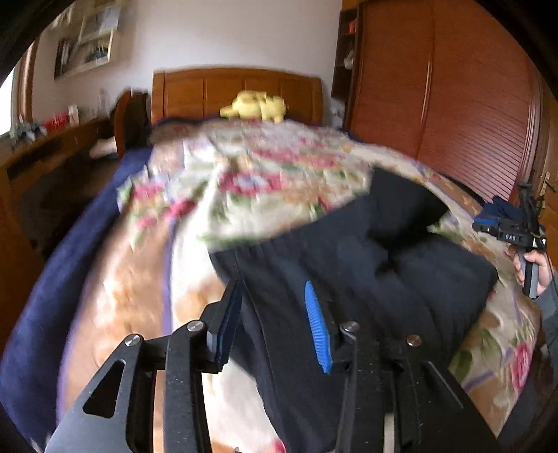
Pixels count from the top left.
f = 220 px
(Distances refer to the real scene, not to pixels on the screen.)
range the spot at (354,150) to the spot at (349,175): 465 mm
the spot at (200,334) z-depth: 72 mm
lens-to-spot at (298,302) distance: 227 mm
